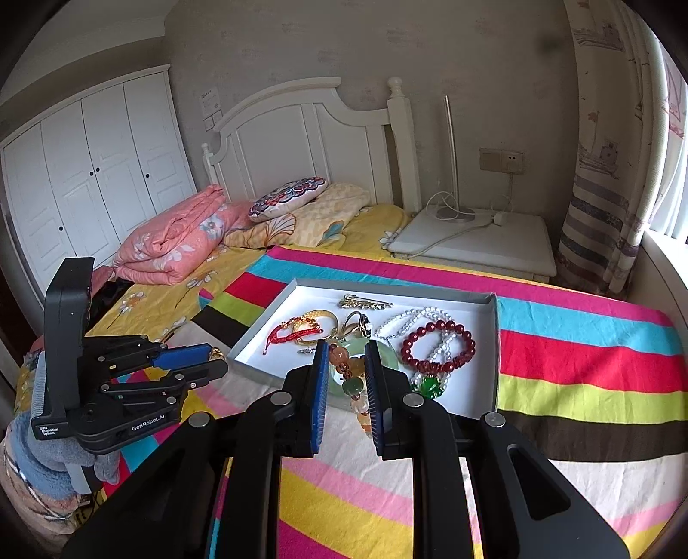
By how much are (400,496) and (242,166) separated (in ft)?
5.899

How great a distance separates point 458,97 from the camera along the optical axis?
0.747 metres

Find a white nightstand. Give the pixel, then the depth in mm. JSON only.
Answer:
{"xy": [477, 245], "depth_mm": 724}

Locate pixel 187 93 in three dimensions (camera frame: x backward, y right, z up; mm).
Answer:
(-1422, -1270, 1536)

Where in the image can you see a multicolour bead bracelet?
(351, 374)

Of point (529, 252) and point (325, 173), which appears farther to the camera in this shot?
point (325, 173)

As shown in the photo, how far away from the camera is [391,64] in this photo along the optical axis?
78.6 cm

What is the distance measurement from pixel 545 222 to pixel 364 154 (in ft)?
2.721

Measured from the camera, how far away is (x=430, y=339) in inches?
11.47

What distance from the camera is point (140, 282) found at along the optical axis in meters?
1.060

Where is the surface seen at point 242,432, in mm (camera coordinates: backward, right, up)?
(-61, -29, -41)

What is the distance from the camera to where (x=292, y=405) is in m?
0.077

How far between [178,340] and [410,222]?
0.842 meters

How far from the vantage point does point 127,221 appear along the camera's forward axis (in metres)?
1.560

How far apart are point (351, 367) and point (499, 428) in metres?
0.081

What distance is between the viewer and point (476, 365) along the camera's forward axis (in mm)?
248

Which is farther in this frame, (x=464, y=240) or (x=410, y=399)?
(x=464, y=240)

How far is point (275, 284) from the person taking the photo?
18.39 inches

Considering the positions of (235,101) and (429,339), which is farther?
(235,101)
